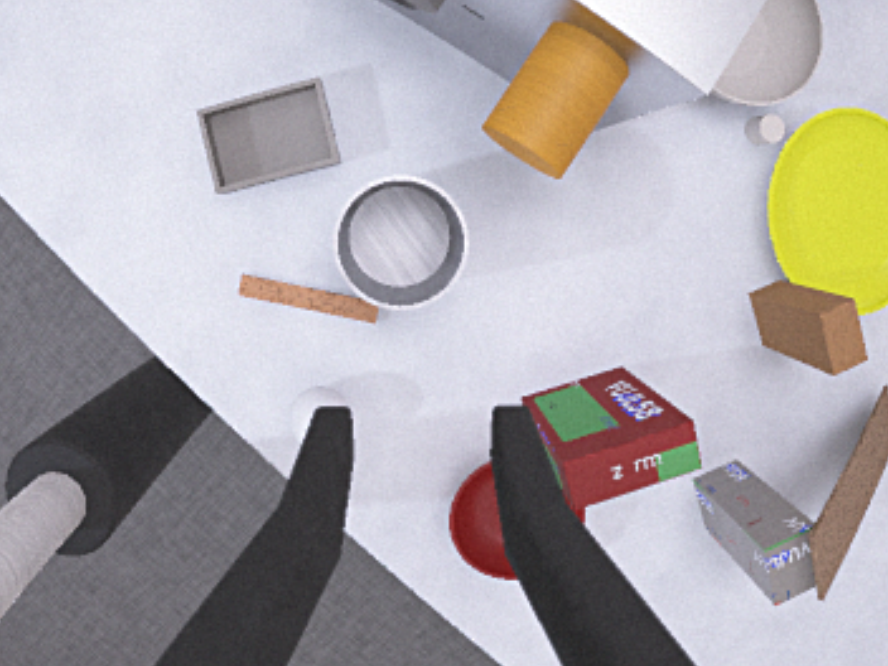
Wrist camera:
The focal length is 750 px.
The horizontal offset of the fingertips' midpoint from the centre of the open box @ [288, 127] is 4.6 in.
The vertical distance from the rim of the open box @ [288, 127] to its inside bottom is 0.7 in.
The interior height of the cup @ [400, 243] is 3.1 in.
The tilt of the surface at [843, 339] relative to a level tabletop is 0 degrees.
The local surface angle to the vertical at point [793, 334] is 0 degrees.
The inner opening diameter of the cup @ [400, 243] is 2.6 in.
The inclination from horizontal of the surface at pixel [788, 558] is 0 degrees.
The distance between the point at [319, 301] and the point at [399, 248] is 2.4 in.
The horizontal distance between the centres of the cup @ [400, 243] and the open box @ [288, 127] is 4.0 in.
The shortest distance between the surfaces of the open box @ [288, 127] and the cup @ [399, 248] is 0.9 in.
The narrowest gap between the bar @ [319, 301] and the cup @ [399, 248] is 0.4 in.
